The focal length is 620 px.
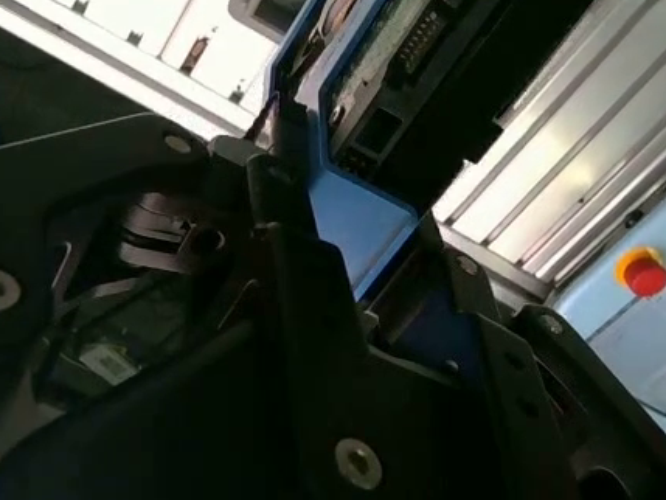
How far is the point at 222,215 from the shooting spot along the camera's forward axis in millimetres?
113

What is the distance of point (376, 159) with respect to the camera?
133mm

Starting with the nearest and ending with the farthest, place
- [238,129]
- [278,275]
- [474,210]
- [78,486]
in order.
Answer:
[78,486] < [278,275] < [238,129] < [474,210]

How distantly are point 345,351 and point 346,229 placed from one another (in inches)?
2.15

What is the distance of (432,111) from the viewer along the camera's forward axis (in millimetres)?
126

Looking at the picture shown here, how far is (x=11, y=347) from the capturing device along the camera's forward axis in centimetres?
6.4

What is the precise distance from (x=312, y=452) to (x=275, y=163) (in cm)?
6.7

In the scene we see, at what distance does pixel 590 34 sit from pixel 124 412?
1.442ft

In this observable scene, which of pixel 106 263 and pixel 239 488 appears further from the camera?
pixel 106 263

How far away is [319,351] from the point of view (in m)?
0.080

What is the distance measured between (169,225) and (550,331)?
0.076 m

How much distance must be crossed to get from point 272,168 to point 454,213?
1.318ft

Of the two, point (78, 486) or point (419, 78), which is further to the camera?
point (419, 78)

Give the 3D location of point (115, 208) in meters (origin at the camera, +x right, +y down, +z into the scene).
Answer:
(-0.035, -0.007, 0.098)

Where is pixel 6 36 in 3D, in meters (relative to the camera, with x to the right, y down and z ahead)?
(-0.661, -0.432, 1.177)

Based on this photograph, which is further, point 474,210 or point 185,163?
point 474,210

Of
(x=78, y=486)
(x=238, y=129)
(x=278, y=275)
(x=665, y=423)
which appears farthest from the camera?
(x=665, y=423)

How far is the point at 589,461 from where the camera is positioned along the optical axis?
10.8 cm

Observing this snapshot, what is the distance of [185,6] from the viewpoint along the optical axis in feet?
1.288

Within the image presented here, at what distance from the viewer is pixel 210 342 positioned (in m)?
0.082

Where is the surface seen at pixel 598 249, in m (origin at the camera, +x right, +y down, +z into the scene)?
(0.220, -0.001, 0.524)

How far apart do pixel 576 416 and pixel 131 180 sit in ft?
0.284

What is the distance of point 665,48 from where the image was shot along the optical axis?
432 mm
